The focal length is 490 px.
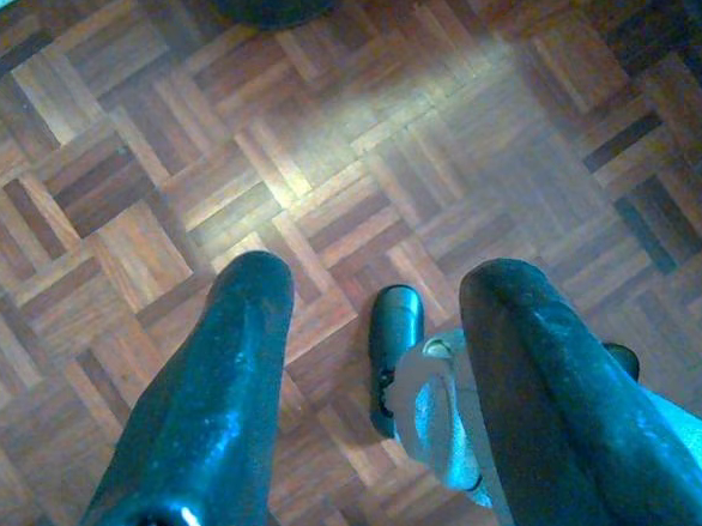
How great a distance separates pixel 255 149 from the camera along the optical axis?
66.2 cm

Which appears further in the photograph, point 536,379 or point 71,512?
point 71,512

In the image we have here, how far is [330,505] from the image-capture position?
651 mm

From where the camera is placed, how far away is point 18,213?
65.4cm

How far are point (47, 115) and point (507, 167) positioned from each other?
651 mm

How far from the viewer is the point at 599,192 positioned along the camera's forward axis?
0.671 metres

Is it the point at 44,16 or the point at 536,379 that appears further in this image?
the point at 44,16

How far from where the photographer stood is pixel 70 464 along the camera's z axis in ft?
2.114

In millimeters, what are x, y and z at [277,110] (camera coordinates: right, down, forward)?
(-104, -213, 663)

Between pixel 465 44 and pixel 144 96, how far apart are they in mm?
459

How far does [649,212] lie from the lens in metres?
0.673

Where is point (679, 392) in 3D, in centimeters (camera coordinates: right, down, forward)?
(45.6, 17.9, 66.7)

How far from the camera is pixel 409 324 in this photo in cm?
62.9

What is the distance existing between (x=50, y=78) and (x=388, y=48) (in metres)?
0.479

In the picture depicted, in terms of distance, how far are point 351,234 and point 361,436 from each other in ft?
0.910

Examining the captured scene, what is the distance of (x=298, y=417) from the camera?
65.3 cm

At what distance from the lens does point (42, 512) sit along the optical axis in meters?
0.641

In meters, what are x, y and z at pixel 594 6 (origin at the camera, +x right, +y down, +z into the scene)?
(0.349, -0.367, 0.677)

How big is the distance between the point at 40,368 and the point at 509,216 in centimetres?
68.4

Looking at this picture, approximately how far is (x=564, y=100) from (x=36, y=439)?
873 millimetres

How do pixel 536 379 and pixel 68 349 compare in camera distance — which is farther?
pixel 68 349
